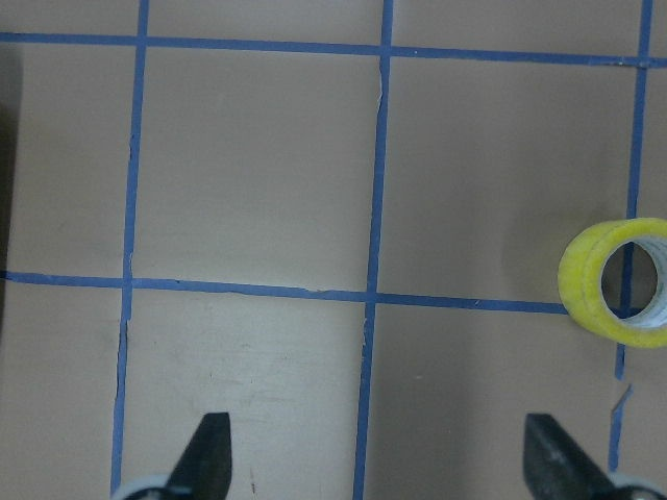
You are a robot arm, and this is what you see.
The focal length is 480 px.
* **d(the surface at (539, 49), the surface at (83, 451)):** 56.8 centimeters
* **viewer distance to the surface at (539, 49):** 43.6 centimeters
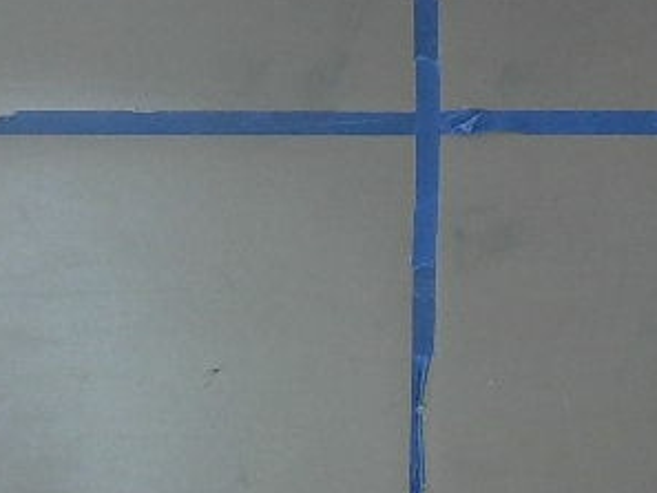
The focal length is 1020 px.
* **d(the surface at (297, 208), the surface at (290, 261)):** 2.4 centimeters
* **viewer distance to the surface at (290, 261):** 45.0 centimeters
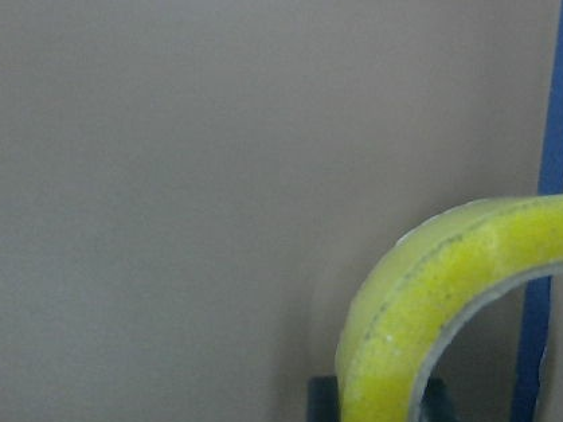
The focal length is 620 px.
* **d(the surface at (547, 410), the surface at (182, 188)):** 14.6 centimeters
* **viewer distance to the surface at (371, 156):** 21.5 centimeters
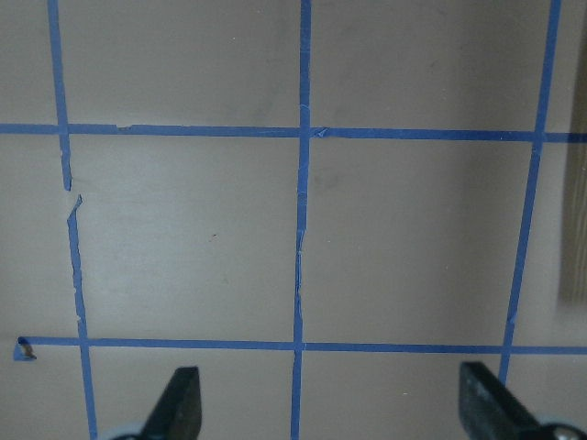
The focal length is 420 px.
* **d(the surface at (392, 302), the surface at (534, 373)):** 19.3 centimeters
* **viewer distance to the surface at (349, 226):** 45.1 centimeters
